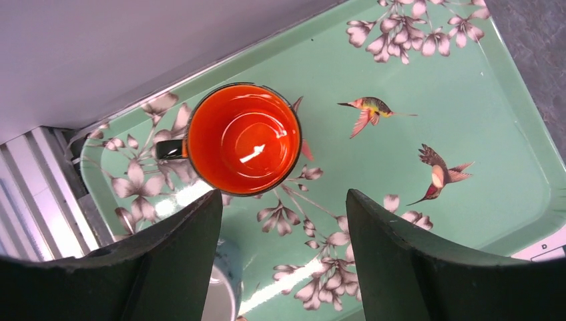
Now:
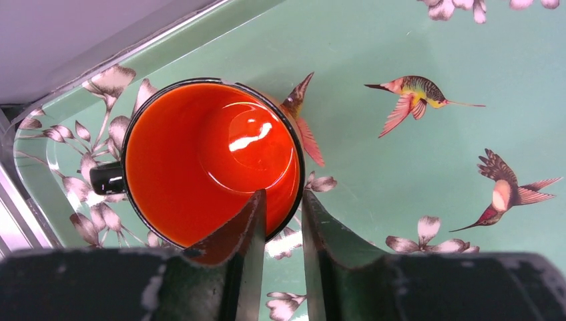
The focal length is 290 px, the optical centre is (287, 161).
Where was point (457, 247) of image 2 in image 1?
[413, 217]
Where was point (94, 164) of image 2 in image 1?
[138, 166]
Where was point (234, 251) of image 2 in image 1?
on the gripper
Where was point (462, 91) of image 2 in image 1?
[401, 106]
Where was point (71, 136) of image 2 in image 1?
[122, 146]
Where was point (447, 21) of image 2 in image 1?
[386, 63]
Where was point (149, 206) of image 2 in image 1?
[204, 169]
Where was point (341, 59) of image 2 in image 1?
[320, 88]
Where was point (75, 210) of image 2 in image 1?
[119, 205]
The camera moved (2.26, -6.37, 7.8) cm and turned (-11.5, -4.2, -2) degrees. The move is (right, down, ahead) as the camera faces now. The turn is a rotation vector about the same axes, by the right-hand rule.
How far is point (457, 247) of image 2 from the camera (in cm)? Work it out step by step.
Match in image 1: (413, 217)
Lens distortion: small
Corrected for the turn = (413, 217) rotated by (11.5, 4.2, 2) degrees = (435, 164)
Disparity in y = 164 - 247 = -83 px
Pixels from centre = 164 - 161 = 3 px
Depth = (focal length * move down - pixels from centre * move ahead) / disparity = (290 * (-6.37) - 3 * 7.8) / (-83) = (-1847.3 - 23.4) / (-83) = -1870.7 / (-83) = 22.5 cm
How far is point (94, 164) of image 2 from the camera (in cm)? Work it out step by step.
Match in image 1: (138, 166)
Lens distortion: small
Corrected for the turn = (138, 166) rotated by (11.5, 4.2, 2) degrees = (162, 103)
Disparity in x = 162 - 94 = 68 px
Pixels from centre = 162 - 287 = -125 px
Depth = (focal length * move right - pixels from centre * move ahead) / disparity = (290 * 2.26 - (-125) * 7.8) / 68 = (655.4 - (-975)) / 68 = 1630.4 / 68 = 24.0 cm
